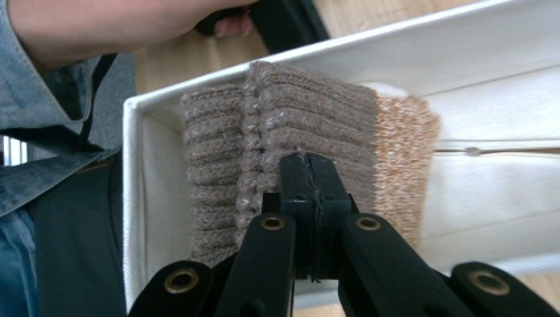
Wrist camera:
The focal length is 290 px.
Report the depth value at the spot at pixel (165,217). 14.4 centimetres
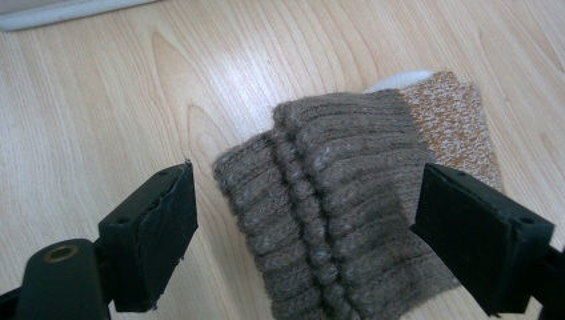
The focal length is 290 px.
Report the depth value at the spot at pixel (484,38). 22.9 centimetres
